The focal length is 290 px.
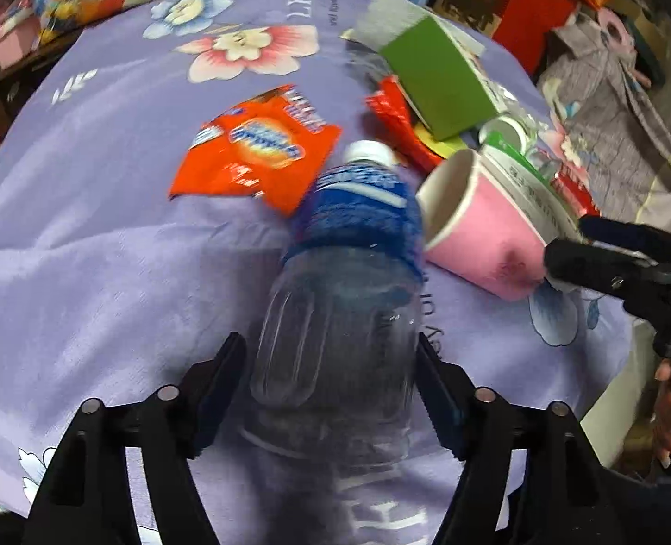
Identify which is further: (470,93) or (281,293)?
(470,93)

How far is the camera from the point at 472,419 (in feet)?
0.223

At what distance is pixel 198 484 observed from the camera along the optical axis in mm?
97

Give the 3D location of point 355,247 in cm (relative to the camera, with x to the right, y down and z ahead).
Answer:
(0.7, -0.9, 9.8)

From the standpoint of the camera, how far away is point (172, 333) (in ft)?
0.403

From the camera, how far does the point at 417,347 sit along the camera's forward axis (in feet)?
0.333

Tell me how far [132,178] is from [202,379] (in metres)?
0.157

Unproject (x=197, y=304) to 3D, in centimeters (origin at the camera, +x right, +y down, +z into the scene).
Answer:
(-7.0, 1.7, 13.2)

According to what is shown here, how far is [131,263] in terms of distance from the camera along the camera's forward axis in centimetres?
12.8

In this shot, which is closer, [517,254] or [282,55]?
[517,254]

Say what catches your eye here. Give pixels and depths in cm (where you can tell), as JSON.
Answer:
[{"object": "clear plastic bottle", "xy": [346, 290]}, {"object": "orange wrapper", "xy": [253, 147]}, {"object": "pink paper cup", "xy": [480, 239], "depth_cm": 13.6}]

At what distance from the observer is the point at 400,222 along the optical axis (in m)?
0.106

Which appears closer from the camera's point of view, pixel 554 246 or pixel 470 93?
pixel 554 246

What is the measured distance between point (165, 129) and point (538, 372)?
34.7cm

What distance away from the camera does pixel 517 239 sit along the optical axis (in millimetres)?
137

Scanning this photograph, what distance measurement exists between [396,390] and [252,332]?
78 millimetres

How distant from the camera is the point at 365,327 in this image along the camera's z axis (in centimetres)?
9.0

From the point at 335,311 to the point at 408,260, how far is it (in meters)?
0.033
